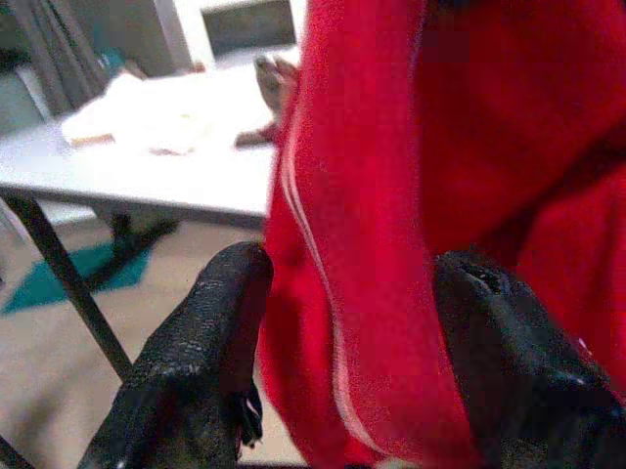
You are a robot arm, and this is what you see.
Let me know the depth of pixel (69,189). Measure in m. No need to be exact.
0.36 m.
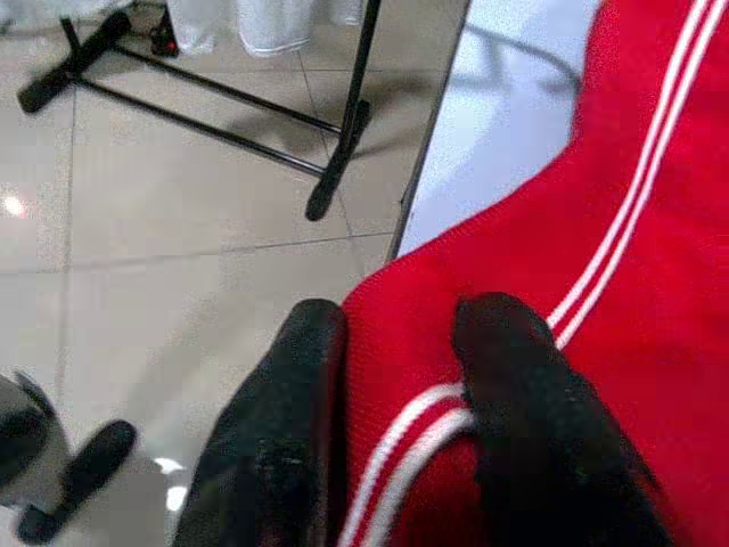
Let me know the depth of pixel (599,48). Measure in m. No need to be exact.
0.18 m.
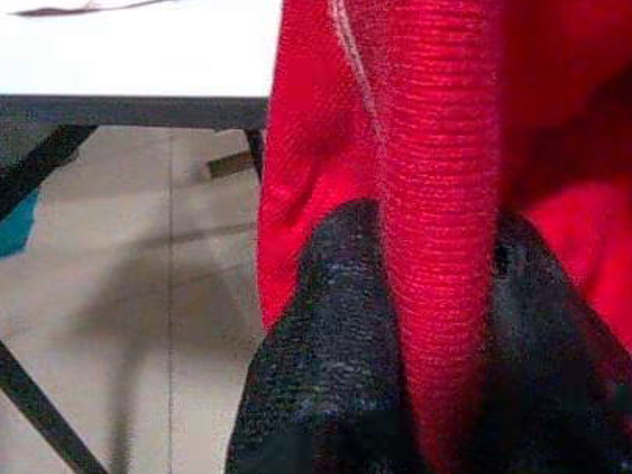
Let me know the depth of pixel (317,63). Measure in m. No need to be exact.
0.09 m.
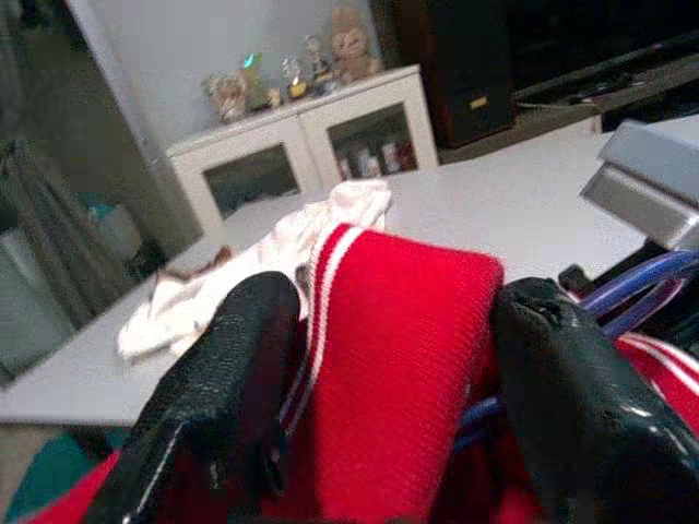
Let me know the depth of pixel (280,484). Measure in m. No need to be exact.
0.07 m.
